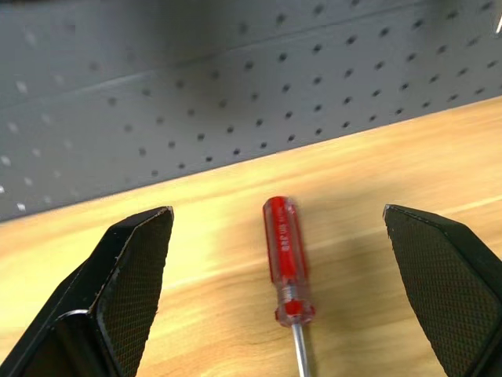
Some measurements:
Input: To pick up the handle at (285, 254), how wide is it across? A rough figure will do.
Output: approximately 2 cm
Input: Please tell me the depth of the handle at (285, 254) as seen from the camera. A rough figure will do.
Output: approximately 19 cm
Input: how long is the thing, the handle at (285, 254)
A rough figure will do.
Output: approximately 9 cm
